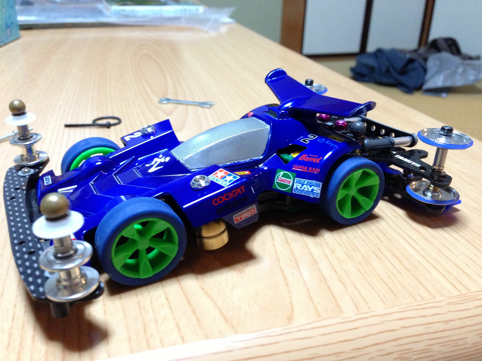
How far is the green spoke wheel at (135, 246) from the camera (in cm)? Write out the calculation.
Edge pixels: (94, 239), (186, 239)
Physical span ≈ 2.8 cm
Apparent span = 186 − 94 = 92 px
Focal length ≈ 460 px
Depth = focal length × physical span / apparent span = 460 × 2.8 / 92 = 14.0 cm
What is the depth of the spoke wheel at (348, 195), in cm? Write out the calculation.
Edge pixels: (370, 160), (336, 221)
Physical span ≈ 2.6 cm
Apparent span = √((370 − 336)² + (221 − 160)²) = 70 px
Depth = focal length × physical span / apparent span = 460 × 2.6 / 70 = 17.1 cm
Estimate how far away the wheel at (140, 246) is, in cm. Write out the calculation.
Edge pixels: (94, 241), (186, 241)
Physical span ≈ 2.8 cm
Apparent span = 186 − 94 = 92 px
Depth = focal length × physical span / apparent span = 460 × 2.8 / 92 = 14.0 cm
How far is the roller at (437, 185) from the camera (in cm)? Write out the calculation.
Edge pixels: (448, 126), (430, 211)
Physical span ≈ 3.3 cm
Apparent span = √((448 − 430)² + (211 − 126)²) = 87 px
Depth = focal length × physical span / apparent span = 460 × 3.3 / 87 = 17.4 cm
